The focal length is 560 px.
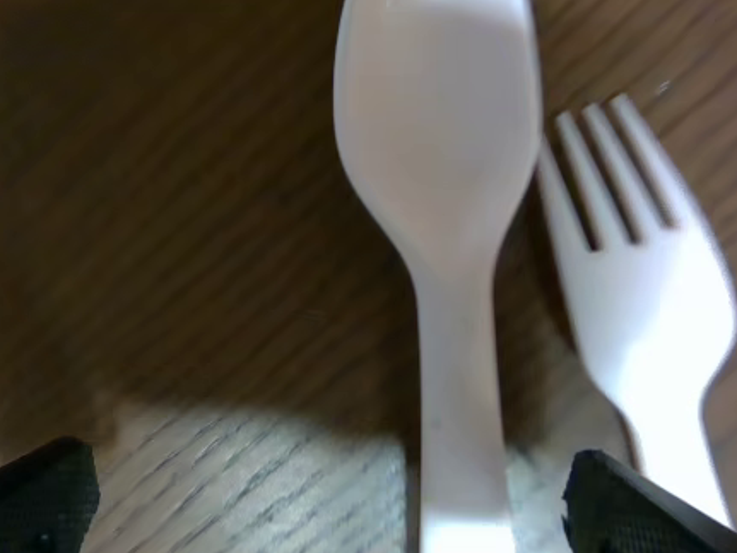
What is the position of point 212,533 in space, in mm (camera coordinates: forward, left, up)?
(104, 30, -50)

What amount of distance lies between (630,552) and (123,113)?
0.103m

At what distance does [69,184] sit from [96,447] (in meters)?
0.049

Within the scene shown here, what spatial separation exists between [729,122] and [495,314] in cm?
5.1

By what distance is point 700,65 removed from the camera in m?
0.097

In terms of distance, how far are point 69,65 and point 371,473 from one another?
0.090 metres

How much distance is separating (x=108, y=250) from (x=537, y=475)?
0.292 feet

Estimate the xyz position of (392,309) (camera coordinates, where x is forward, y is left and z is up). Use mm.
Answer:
(100, -4, -6)

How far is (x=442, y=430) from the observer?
100 mm

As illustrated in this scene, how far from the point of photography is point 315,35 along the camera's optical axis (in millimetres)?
92

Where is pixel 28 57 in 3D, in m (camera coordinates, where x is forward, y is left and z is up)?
(0.089, 0.057, 0.037)

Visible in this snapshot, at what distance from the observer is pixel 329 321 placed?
9.9cm

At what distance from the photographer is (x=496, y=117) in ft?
0.296

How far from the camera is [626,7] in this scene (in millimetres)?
95

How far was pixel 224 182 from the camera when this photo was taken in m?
0.095

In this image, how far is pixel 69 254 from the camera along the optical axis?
94mm

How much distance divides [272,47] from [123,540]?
0.095 meters

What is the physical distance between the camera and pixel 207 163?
0.308ft
